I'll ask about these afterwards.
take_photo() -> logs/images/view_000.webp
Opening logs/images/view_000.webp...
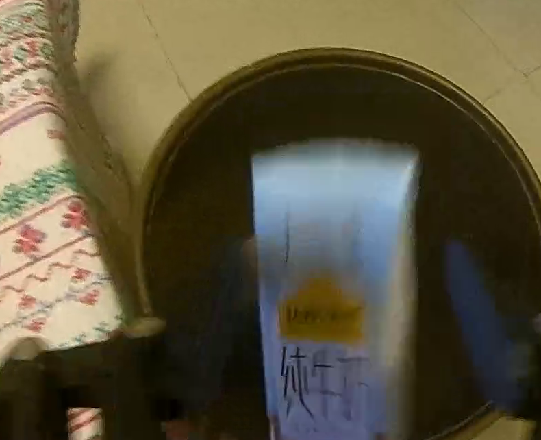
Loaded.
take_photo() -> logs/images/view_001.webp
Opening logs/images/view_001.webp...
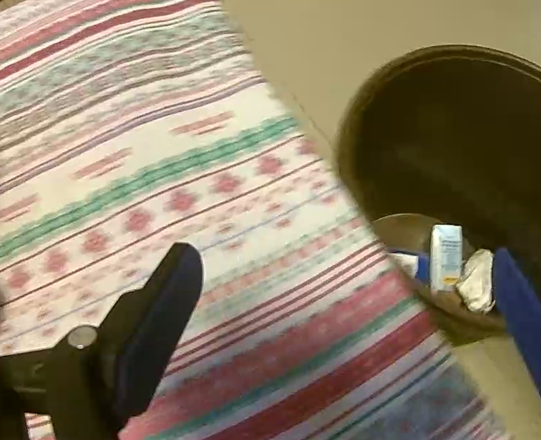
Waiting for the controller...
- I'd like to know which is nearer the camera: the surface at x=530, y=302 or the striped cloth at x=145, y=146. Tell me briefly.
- the surface at x=530, y=302
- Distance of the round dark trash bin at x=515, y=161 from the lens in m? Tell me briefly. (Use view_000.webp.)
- It's roughly 0.247 metres from the lens.
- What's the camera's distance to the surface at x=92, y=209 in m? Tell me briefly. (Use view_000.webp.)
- 0.192 metres.
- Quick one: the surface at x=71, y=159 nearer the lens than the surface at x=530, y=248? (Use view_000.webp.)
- yes
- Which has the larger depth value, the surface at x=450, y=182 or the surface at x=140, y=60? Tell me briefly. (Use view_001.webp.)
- The surface at x=450, y=182, by depth.
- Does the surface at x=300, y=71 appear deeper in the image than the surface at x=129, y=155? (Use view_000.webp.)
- no
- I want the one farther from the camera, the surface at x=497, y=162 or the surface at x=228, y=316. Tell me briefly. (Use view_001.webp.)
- The surface at x=497, y=162 lies farther out.
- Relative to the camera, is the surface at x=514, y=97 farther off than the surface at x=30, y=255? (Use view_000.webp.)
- yes
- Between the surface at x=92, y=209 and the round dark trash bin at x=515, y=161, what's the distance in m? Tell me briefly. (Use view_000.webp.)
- They're about 0.258 metres apart.
